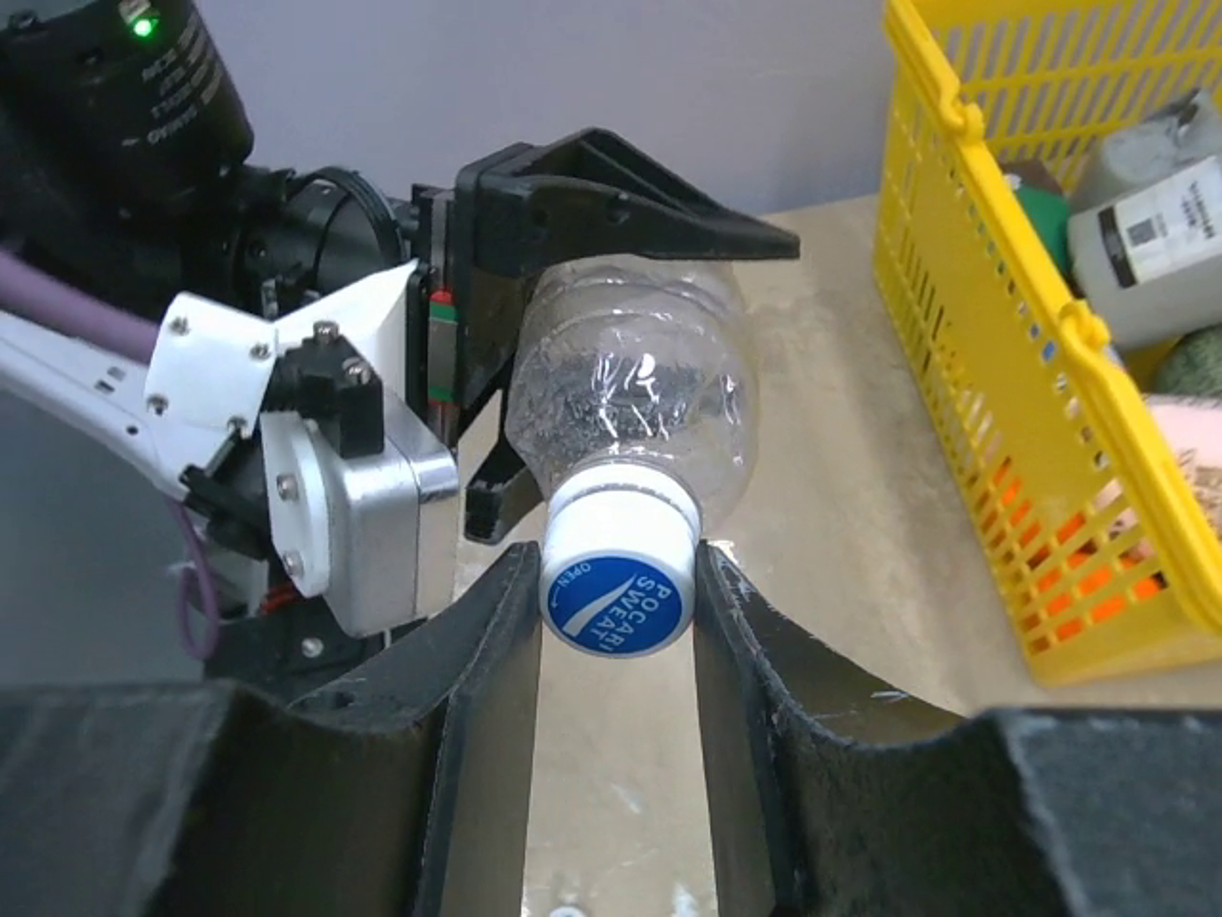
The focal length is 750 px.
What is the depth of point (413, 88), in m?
0.59
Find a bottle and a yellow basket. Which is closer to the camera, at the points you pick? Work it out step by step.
Bottle: pixel (631, 419), depth ≈ 16.8 cm
Yellow basket: pixel (1054, 444), depth ≈ 39.4 cm
Compare the depths: 16.8 < 39.4
Closer to the camera: bottle
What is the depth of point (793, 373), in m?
0.63
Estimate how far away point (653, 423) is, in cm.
16.8
